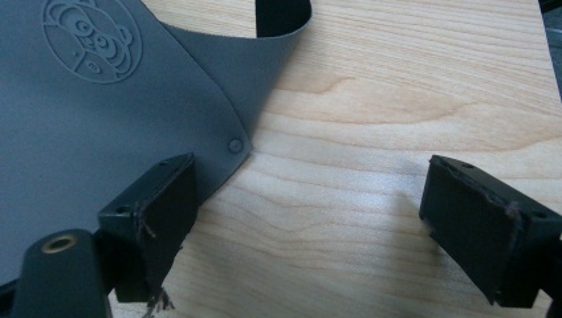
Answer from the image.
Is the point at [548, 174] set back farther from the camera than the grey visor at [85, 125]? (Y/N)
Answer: Y.
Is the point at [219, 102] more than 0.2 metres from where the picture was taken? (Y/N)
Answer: N.
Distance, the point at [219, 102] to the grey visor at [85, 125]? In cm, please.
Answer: 4.6 centimetres.
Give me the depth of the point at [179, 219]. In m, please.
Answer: 0.083 metres.
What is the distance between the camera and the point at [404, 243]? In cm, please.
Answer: 10.9 centimetres.
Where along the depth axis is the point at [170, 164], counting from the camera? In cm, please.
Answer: 8.7 centimetres.
